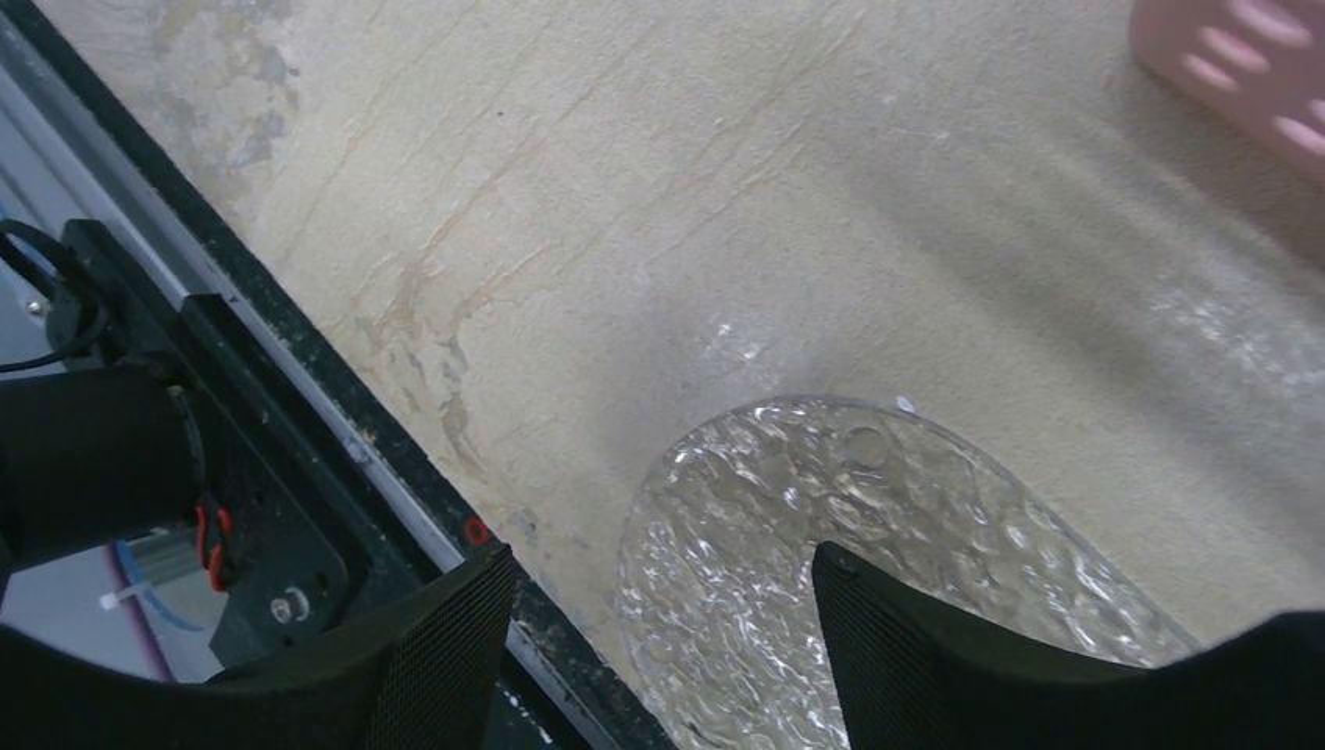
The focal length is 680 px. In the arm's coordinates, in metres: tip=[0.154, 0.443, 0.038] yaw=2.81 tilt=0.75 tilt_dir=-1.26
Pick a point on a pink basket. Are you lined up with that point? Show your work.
Pink basket: pixel (1235, 47)
Where the gripper would land if it went straight down: (716, 512)
Error right in the picture ~ 0.092 m
Error up in the picture ~ 0.094 m
Picture right, in the arm's axes = (cos(yaw), sin(yaw)) = (cos(2.81), sin(2.81)) = (-0.946, 0.326)
Picture up, in the arm's axes = (-sin(yaw), cos(yaw)) = (-0.326, -0.946)
Move = error right * picture right + error up * picture up = 0.092 * (-0.946, 0.326) + 0.094 * (-0.326, -0.946) = (-0.118, -0.059) m
Goal = tip + move = (0.154, 0.443) + (-0.118, -0.059) = (0.036, 0.384) m
Length of the move = sqrt((-0.118)**2 + (-0.059)**2) = 0.132 m
Lined up (within 0.02 m)? 0.132 >= 0.02, so no
